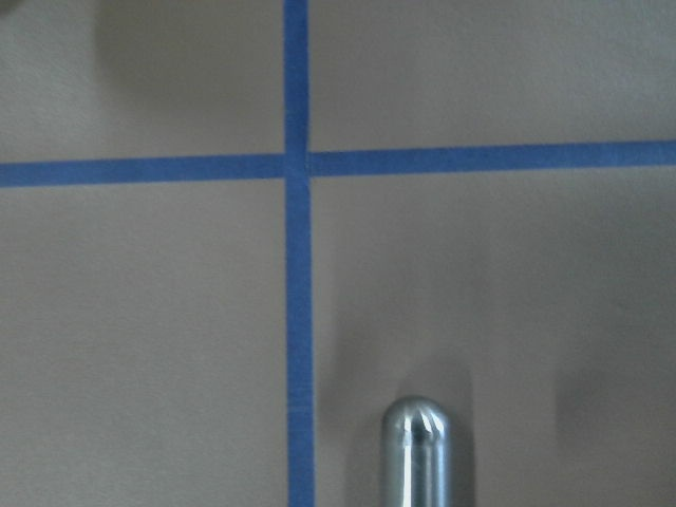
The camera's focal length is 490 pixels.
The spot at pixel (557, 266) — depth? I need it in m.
It's 0.185 metres away.
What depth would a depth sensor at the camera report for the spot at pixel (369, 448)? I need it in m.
0.183 metres.
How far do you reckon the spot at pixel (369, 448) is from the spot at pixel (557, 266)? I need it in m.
Looks like 0.098 metres.
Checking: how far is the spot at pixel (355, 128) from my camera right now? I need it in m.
The camera is 0.190 metres from the spot at pixel (355, 128).
